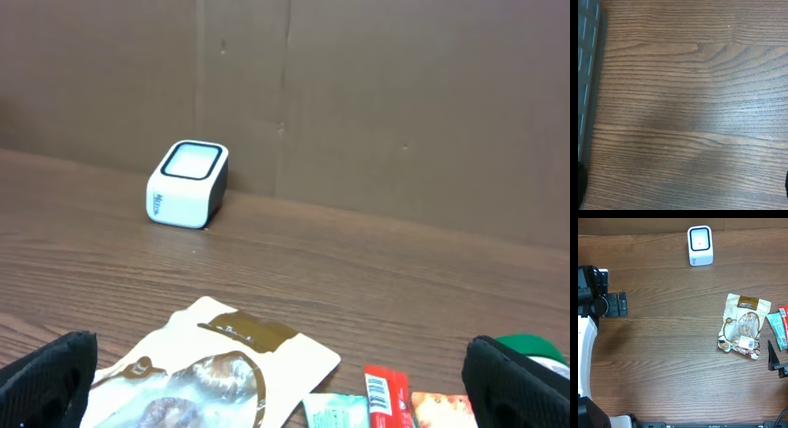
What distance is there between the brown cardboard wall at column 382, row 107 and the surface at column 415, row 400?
40 cm
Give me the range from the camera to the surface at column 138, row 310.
37 cm
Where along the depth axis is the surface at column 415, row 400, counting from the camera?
27 cm
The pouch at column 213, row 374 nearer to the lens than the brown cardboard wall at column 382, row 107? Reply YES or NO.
YES
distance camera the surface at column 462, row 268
49 cm
